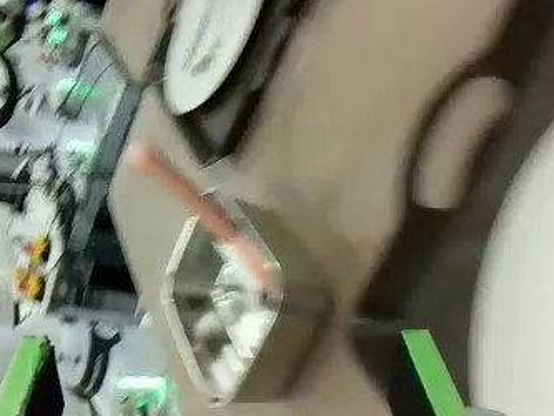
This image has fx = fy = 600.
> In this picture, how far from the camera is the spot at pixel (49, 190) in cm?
231.2 centimeters
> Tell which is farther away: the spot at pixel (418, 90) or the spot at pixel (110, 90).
the spot at pixel (110, 90)
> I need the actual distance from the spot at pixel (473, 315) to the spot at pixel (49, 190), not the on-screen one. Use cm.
223.4 centimeters
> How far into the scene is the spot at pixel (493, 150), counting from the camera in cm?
34.7 centimeters
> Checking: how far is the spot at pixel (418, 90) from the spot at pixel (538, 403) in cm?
23.4 centimeters
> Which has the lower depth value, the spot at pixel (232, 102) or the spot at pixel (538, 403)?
the spot at pixel (538, 403)
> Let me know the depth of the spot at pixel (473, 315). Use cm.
33.2 centimeters
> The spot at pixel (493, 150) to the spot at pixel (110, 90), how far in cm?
178.8 centimeters
